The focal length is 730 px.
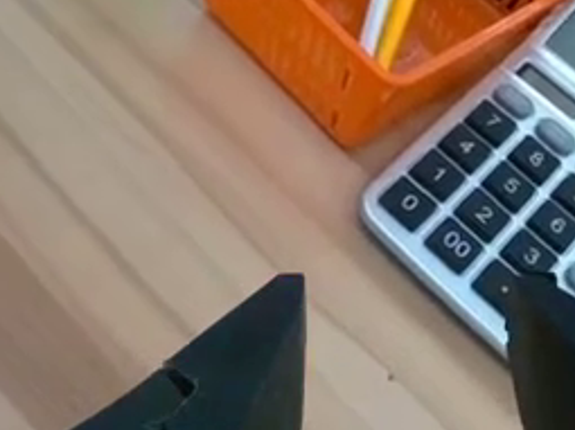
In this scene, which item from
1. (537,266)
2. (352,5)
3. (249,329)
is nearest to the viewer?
(249,329)

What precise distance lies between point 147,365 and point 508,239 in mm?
127

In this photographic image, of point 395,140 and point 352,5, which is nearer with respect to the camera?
point 395,140

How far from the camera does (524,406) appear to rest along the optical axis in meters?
0.098

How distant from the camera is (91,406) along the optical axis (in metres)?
0.211

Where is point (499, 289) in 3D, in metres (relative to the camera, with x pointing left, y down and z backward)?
(-0.072, 0.025, -0.244)

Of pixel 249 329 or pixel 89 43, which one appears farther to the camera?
pixel 89 43

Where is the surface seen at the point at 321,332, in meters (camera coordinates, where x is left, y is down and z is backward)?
(-0.012, 0.038, -0.239)

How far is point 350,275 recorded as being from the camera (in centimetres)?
25.2

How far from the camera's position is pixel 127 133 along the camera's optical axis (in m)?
0.261

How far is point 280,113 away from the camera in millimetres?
282

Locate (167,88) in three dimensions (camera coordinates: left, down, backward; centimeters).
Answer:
(4.4, -4.7, -27.6)

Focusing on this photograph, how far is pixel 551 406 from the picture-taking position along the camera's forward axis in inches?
3.49

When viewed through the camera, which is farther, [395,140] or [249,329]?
[395,140]

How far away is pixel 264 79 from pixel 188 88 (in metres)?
0.031

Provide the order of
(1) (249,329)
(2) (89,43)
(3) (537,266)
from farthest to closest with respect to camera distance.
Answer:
1. (2) (89,43)
2. (3) (537,266)
3. (1) (249,329)

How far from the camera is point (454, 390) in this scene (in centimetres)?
23.8

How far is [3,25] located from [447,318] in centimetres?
19.2

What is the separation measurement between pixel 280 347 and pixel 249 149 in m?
0.192

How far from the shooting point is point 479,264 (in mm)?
249

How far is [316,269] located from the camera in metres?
0.250

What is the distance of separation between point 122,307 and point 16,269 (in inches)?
1.31

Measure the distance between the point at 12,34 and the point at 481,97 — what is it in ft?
0.582
